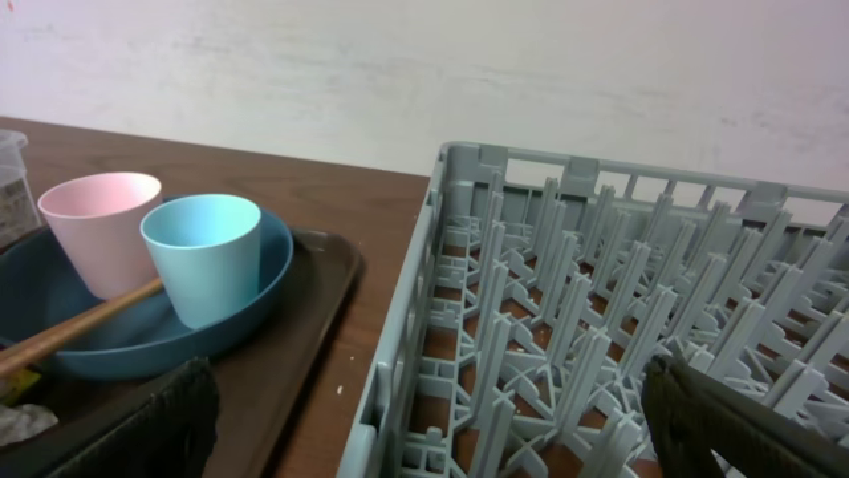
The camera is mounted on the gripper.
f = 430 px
do i go right to grab the pink cup near (x=101, y=244)? Reply YES or NO. NO.
how much further does the gripper need to advance to be level with the chopstick near (x=45, y=343)
(in cm) ~11.3 centimetres.
Lateral offset direction of the chopstick near (x=45, y=343) relative to the TCP: left or right? Left.
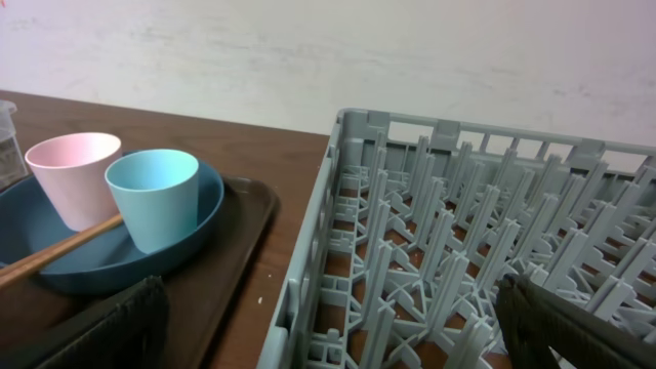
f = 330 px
do i go right to grab the pink cup near (x=67, y=150)? Reply YES or NO. NO.
how much further does the gripper need to advance to be level with the pink cup near (x=67, y=150)
(in cm) ~24.2 centimetres.
Lateral offset direction of the brown tray near (x=201, y=283) relative to the TCP: left or right? Left.
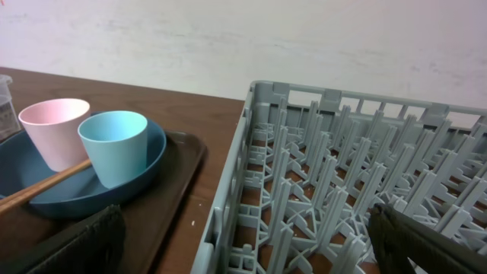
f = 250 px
do i go right to grab the brown tray near (x=149, y=211)? Reply YES or NO. NO.
how much further does the gripper need to advance to be level with the chopstick near (x=19, y=198)
(in cm) ~10.9 centimetres.
Lateral offset direction of the chopstick near (x=19, y=198) relative to the TCP: left or right? Left.
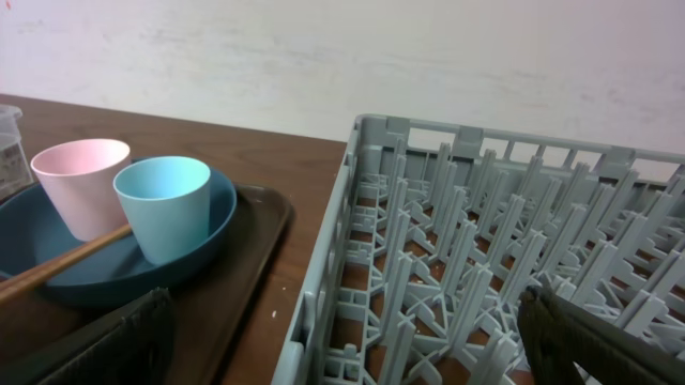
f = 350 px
do i go right to grab the brown tray near (x=212, y=295)? Reply YES or NO. NO.
how much further does the gripper need to advance to be level with the brown tray near (x=212, y=295)
(in cm) ~16.5 centimetres.
Lateral offset direction of the chopstick near (x=23, y=282) relative to the TCP: left or right? Left.
